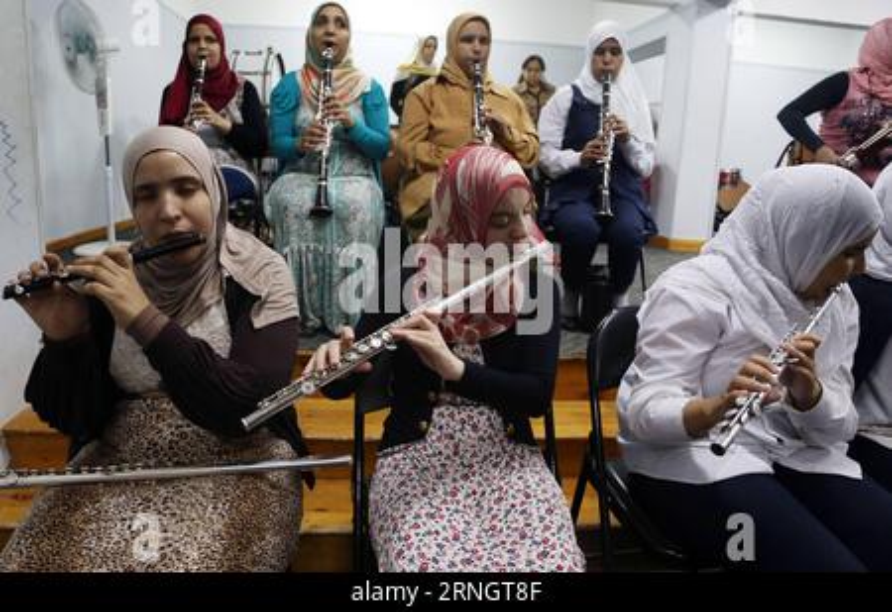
1. Is the seated woman at [466, 397]'s width under 3 feet? Return JSON.
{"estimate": true}
2. From end to end, how long is the silver flute at [373, 345]? In feet, please. Return JSON.
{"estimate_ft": 2.0}
3. If you measured straight from the silver flute at [373, 345] to the plastic chair at [595, 456] with a ruler, what would you get? In feet, please. Return JSON.
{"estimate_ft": 1.8}
